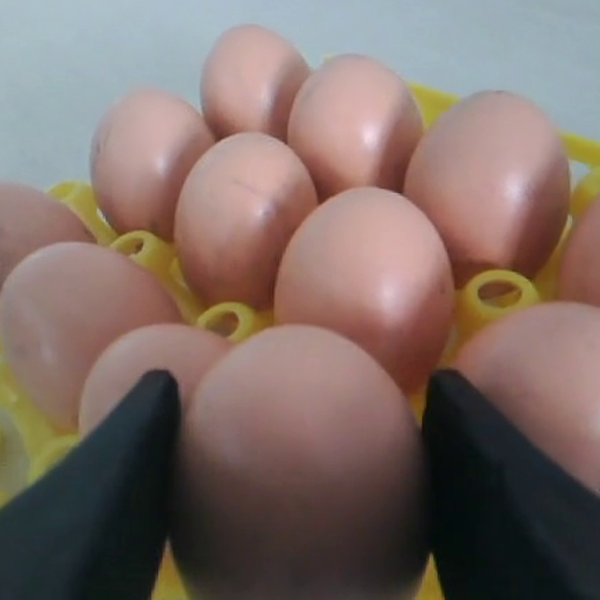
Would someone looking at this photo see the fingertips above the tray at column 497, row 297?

No.

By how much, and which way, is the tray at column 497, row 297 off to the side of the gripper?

0.048 metres right.

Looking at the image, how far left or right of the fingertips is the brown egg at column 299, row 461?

0.001 metres left.

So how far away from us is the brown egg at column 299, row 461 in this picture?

Approximately 0.091 metres.

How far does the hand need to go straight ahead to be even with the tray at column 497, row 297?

Approximately 0.051 metres.

